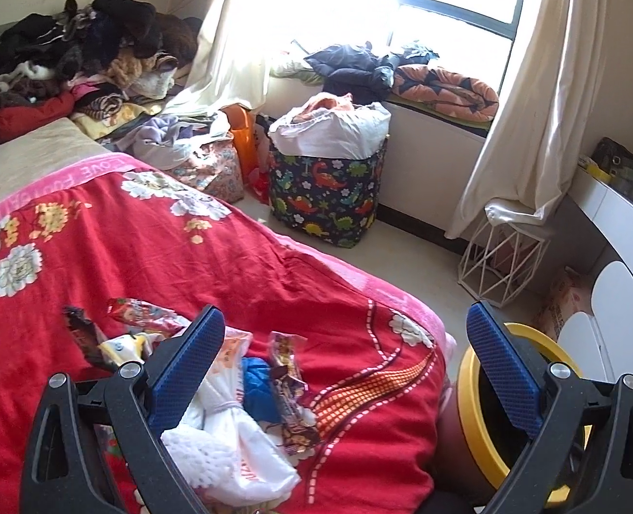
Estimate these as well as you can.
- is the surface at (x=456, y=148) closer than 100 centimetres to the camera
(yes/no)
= no
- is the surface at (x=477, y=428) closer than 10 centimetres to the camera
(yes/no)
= no
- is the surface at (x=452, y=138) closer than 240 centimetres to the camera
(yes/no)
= yes
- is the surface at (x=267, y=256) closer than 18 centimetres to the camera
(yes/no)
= no
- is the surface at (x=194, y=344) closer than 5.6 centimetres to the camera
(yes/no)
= no
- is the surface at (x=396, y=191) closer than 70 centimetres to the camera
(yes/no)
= no
